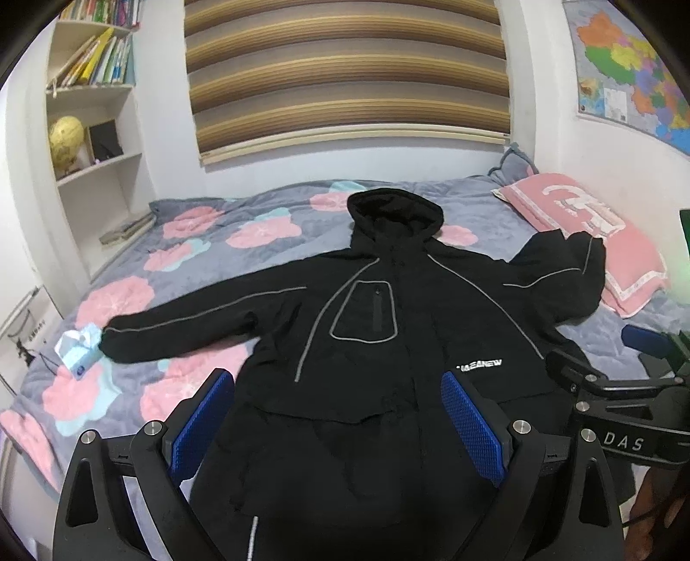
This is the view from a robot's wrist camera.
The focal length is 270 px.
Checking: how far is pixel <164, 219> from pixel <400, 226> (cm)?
Taking depth into account, pixel <164, 219> and pixel <400, 226> are 107.9 centimetres apart.
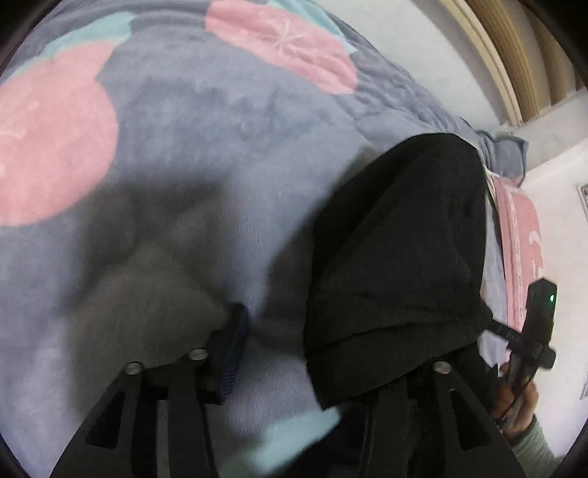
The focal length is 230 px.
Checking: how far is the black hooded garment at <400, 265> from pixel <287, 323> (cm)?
Taking depth into account, the black hooded garment at <400, 265> and pixel <287, 323> are 6.4 centimetres apart.
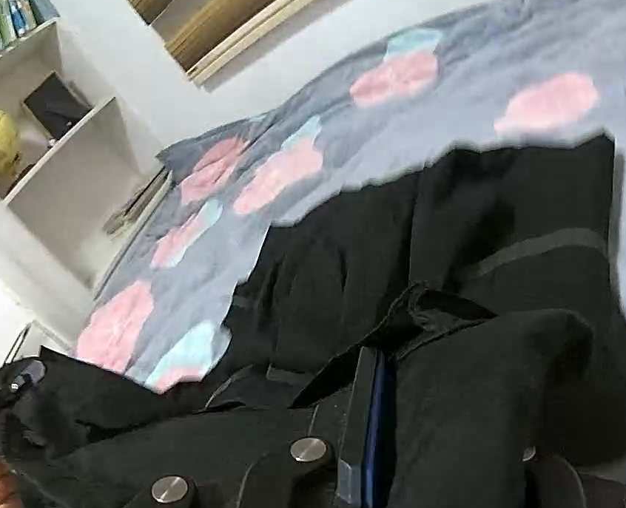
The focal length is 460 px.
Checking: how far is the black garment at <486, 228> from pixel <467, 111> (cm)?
Taking depth into account, the black garment at <486, 228> and pixel <467, 111> are 36.5 centimetres apart.
